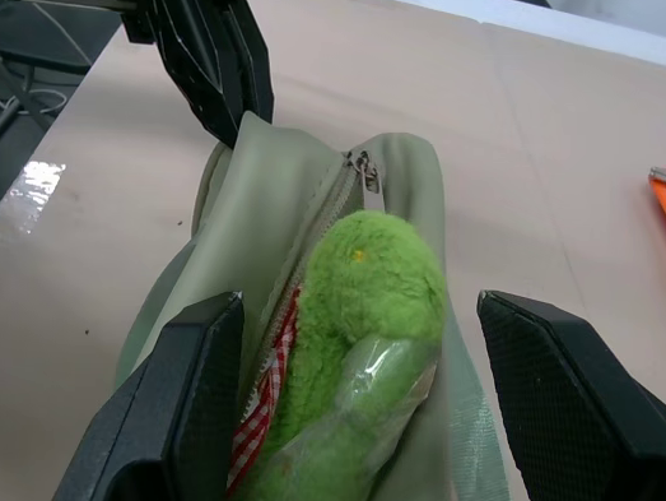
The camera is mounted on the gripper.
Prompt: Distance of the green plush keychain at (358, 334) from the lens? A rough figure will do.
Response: Approximately 9cm

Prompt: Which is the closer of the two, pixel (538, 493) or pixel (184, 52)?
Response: Pixel (538, 493)

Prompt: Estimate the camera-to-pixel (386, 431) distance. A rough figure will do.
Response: Approximately 8cm

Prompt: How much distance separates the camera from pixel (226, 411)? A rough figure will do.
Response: Approximately 9cm

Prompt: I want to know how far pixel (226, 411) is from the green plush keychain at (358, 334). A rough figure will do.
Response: Approximately 3cm

